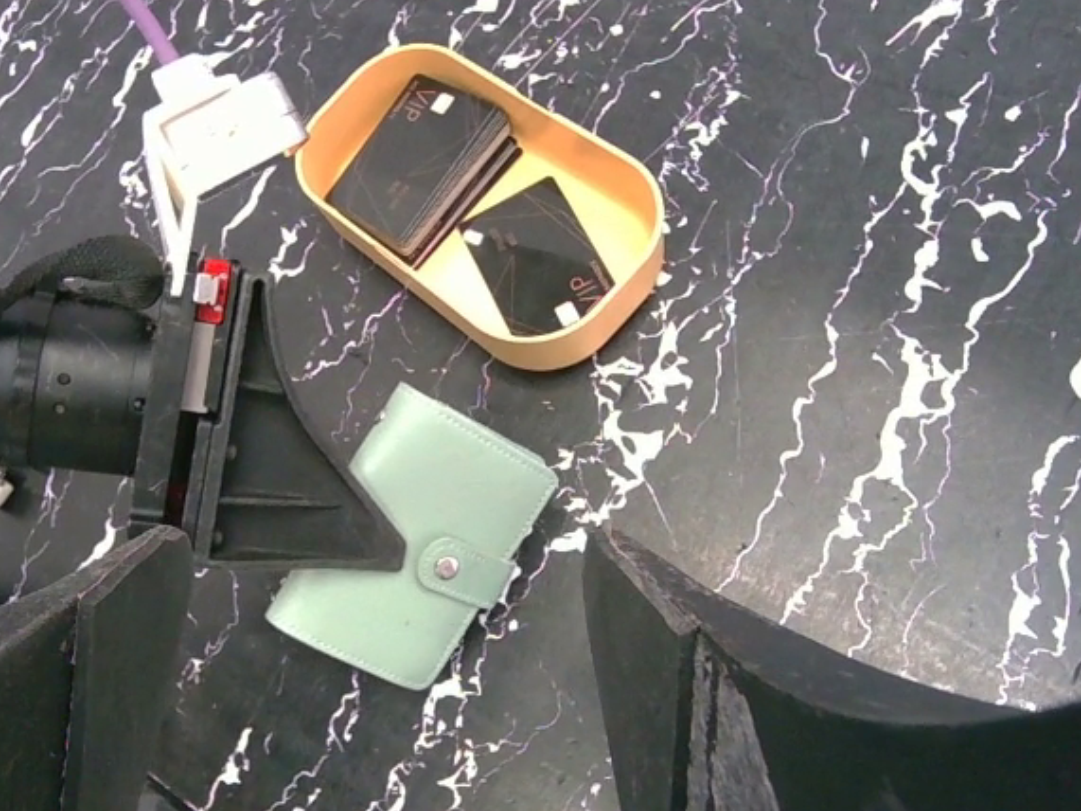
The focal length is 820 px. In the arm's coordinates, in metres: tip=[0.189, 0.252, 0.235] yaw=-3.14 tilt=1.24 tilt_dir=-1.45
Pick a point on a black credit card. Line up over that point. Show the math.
Black credit card: pixel (527, 241)
Spot straight below the gripper: (579, 657)
Gap right in the picture ≈ -0.009 m
Gap up in the picture ≈ 0.198 m
Picture right, in the arm's axes = (cos(yaw), sin(yaw)) = (cos(-3.14), sin(-3.14)) = (-1.000, -0.002)
Picture up, in the arm's axes = (-sin(yaw), cos(yaw)) = (0.002, -1.000)
Move = gap right * picture right + gap up * picture up = -0.009 * (-1.000, -0.002) + 0.198 * (0.002, -1.000) = (0.009, -0.198) m
New position = tip + move = (0.189, 0.252) + (0.009, -0.198) = (0.198, 0.054) m
Length of the move = sqrt(0.009^2 + (-0.198)^2) = 0.198 m
Already lined up (within 0.02 m)? 0.198 >= 0.02, so no
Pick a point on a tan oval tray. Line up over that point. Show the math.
Tan oval tray: pixel (610, 186)
Spot straight below the gripper: (579, 657)
Gap right in the picture ≈ 0.034 m
Gap up in the picture ≈ 0.214 m
Picture right, in the arm's axes = (cos(yaw), sin(yaw)) = (cos(-3.14), sin(-3.14)) = (-1.000, -0.002)
Picture up, in the arm's axes = (-sin(yaw), cos(yaw)) = (0.002, -1.000)
Move = gap right * picture right + gap up * picture up = 0.034 * (-1.000, -0.002) + 0.214 * (0.002, -1.000) = (-0.034, -0.214) m
New position = tip + move = (0.189, 0.252) + (-0.034, -0.214) = (0.155, 0.038) m
Length of the move = sqrt((-0.034)^2 + (-0.214)^2) = 0.217 m
Already lined up (within 0.02 m)? 0.217 >= 0.02, so no
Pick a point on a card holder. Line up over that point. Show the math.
Card holder: pixel (460, 487)
Spot straight below the gripper: (579, 657)
Gap right in the picture ≈ -0.030 m
Gap up in the picture ≈ 0.058 m
Picture right, in the arm's axes = (cos(yaw), sin(yaw)) = (cos(-3.14), sin(-3.14)) = (-1.000, -0.002)
Picture up, in the arm's axes = (-sin(yaw), cos(yaw)) = (0.002, -1.000)
Move = gap right * picture right + gap up * picture up = -0.030 * (-1.000, -0.002) + 0.058 * (0.002, -1.000) = (0.030, -0.058) m
New position = tip + move = (0.189, 0.252) + (0.030, -0.058) = (0.219, 0.194) m
Length of the move = sqrt(0.030^2 + (-0.058)^2) = 0.065 m
Already lined up (within 0.02 m)? 0.065 >= 0.02, so no
